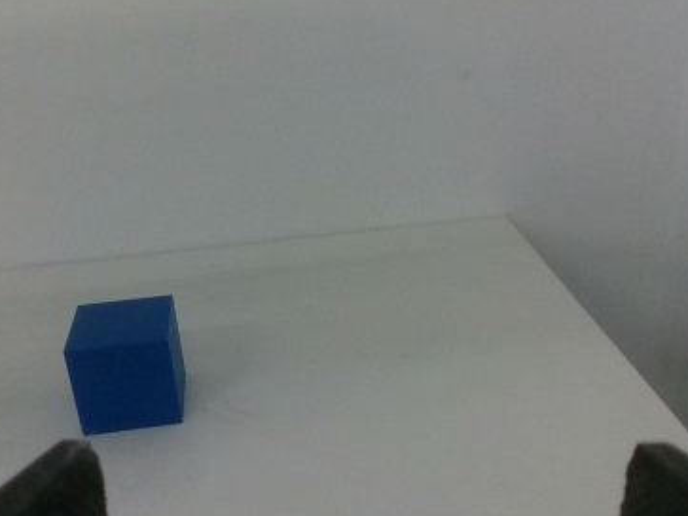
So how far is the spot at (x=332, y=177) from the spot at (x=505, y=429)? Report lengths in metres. Around 0.29m.
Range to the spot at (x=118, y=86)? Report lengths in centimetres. The depth is 61cm.
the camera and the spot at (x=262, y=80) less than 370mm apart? no
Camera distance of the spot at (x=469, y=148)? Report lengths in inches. Roughly 26in.
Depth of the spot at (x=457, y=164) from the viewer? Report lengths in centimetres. About 67cm from the camera.
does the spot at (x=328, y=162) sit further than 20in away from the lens yes
